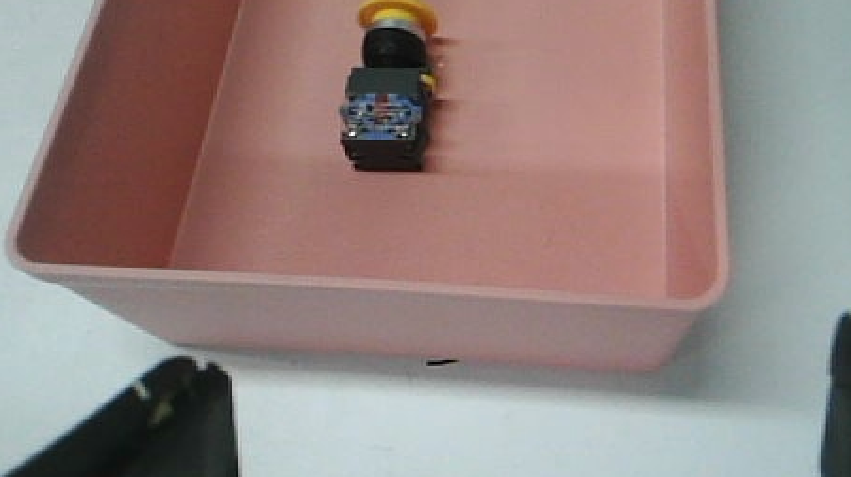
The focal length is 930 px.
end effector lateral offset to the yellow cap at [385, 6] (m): left 0.06
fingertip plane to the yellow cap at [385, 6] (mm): 334
